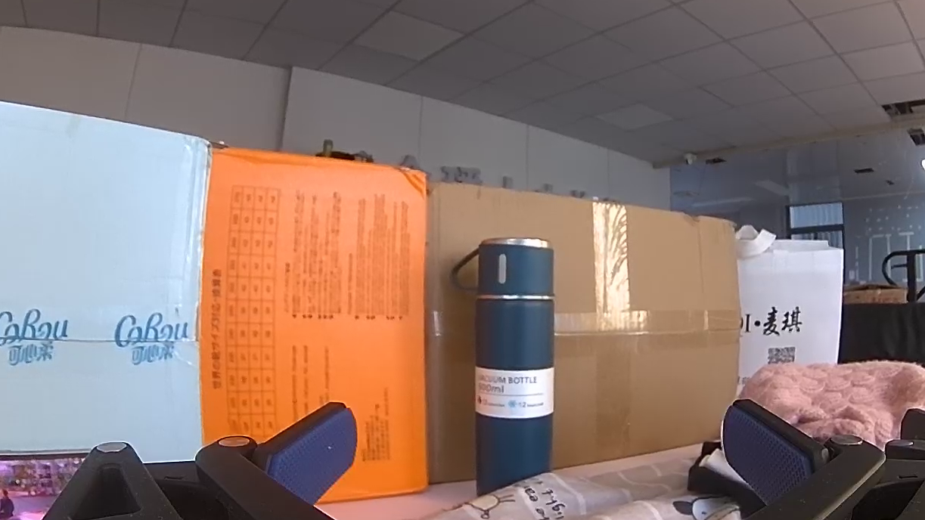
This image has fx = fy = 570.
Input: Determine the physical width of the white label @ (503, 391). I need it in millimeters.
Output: 37
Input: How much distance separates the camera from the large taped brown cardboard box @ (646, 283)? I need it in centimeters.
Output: 60.5
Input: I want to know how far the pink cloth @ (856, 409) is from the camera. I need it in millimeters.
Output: 353
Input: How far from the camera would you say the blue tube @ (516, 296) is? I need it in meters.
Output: 0.438
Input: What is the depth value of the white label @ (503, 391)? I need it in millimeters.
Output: 433
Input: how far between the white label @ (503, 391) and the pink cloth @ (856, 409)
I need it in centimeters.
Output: 26.9
